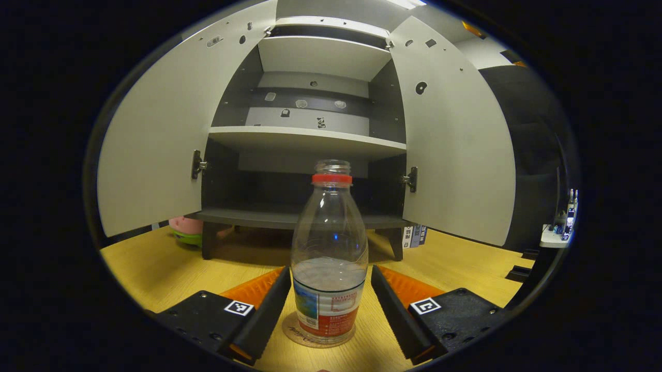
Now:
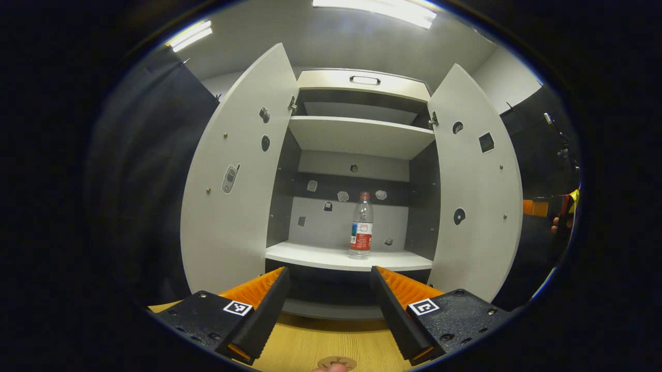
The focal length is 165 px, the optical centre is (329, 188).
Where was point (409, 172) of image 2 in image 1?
[369, 91]
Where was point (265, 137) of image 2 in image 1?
[243, 36]
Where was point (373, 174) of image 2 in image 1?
[333, 89]
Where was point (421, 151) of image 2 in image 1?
[379, 71]
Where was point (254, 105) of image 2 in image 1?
out of view
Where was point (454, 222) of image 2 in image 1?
[417, 97]
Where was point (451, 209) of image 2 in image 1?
[411, 90]
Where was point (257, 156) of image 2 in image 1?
[235, 41]
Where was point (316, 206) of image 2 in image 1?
[272, 113]
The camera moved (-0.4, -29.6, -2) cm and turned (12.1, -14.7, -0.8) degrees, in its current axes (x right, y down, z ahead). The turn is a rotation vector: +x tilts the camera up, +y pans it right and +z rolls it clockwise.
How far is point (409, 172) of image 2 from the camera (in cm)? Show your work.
Same point in image 1: (369, 91)
Lens distortion: too large to triangulate
Depth ~ 69.6 cm
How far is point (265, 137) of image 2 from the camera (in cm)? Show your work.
Same point in image 1: (243, 36)
Lens distortion: too large to triangulate
Depth ~ 36.6 cm
